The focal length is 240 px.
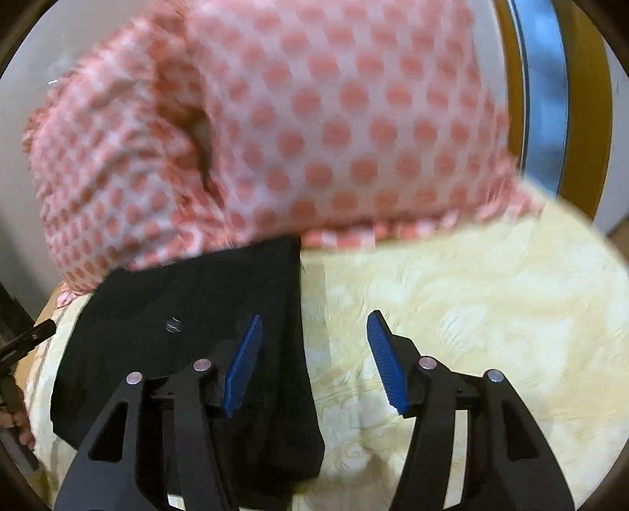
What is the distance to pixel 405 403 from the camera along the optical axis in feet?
0.204

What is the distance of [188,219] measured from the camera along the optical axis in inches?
11.78

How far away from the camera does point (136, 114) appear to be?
0.739 ft

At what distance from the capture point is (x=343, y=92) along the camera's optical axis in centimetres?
18.8

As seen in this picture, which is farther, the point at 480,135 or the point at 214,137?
the point at 214,137

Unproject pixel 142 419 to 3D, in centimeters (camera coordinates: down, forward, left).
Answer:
(4.8, 4.6, 5.0)

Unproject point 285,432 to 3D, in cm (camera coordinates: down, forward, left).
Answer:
(10.1, 11.2, 1.5)

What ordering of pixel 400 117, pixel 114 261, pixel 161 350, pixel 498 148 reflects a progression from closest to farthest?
pixel 161 350
pixel 400 117
pixel 498 148
pixel 114 261

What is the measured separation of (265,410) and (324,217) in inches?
7.78

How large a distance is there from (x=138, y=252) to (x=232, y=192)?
0.173 meters

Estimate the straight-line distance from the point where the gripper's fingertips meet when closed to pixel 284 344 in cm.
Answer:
3.3

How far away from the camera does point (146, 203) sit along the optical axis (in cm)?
27.3

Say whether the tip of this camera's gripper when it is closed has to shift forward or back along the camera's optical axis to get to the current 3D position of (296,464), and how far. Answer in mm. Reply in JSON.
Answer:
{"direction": "back", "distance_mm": 29}

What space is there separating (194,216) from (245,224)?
3.39 inches

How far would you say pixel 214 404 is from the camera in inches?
2.39

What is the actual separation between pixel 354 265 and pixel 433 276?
0.260ft

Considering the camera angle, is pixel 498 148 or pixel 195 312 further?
pixel 498 148

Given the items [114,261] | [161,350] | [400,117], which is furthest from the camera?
[114,261]

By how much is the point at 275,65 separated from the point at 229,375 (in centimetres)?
25.0

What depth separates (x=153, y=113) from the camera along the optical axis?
24.2cm

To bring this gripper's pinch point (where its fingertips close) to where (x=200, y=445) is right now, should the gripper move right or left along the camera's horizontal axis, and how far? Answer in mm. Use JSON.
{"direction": "left", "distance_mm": 28}

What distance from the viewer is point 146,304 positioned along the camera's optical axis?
21.9 cm

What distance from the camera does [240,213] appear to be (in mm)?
277

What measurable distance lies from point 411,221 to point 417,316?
0.121m

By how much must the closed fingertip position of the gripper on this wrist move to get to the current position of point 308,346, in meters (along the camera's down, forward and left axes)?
(0.036, 0.054, 0.003)

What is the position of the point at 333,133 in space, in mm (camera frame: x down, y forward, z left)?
(-114, 207, -21)

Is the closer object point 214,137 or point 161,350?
point 161,350
